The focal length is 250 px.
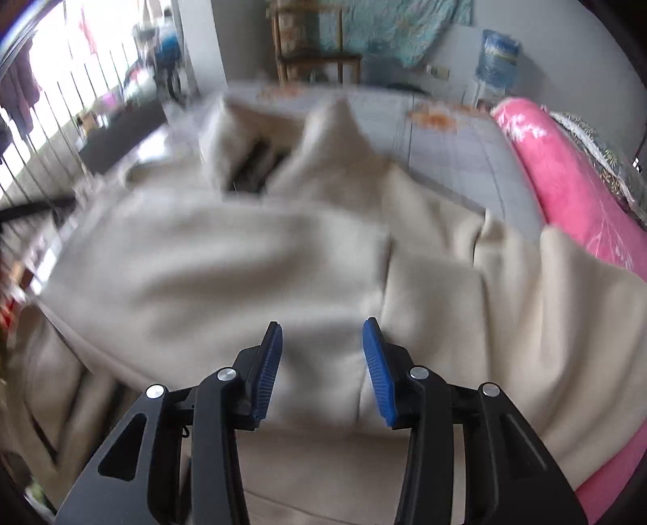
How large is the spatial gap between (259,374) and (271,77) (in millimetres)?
1955

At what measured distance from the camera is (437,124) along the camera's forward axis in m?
0.289

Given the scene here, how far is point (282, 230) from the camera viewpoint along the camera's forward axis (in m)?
0.152

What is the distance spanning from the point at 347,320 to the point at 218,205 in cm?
11.9

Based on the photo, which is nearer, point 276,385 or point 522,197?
point 276,385

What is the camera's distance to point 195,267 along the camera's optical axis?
0.148m

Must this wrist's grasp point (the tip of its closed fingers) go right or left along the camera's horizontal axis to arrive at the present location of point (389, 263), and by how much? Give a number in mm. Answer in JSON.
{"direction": "right", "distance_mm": 36}

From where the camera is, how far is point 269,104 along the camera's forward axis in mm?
346

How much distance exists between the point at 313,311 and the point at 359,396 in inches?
1.96

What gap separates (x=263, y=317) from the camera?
131mm

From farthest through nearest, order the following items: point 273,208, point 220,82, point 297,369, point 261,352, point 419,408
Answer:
point 220,82, point 273,208, point 297,369, point 261,352, point 419,408

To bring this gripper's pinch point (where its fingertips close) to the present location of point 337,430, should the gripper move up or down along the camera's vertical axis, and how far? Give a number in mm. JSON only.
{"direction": "down", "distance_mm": 35}

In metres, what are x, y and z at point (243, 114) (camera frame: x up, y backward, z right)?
(0.140, -0.190, -0.071)

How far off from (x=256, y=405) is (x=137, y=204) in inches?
9.43

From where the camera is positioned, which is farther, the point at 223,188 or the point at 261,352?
the point at 223,188

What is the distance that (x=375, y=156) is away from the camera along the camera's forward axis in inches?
7.35

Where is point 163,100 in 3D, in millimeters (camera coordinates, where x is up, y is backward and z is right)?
(1307, -1330, -1225)

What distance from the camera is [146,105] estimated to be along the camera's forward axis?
34.46 inches

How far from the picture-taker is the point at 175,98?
140.2 centimetres

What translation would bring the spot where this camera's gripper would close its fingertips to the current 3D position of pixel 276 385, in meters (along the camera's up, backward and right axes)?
(-0.019, 0.023, -0.022)

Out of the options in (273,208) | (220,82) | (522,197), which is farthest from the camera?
(220,82)

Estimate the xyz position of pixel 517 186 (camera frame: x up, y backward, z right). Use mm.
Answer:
(91, -204, 222)

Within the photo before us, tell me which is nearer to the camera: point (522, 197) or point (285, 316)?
point (285, 316)

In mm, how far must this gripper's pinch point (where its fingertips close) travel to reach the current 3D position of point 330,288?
26

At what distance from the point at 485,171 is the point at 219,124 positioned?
283 mm

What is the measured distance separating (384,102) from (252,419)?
0.439m

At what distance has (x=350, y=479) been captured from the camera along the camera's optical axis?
78 mm
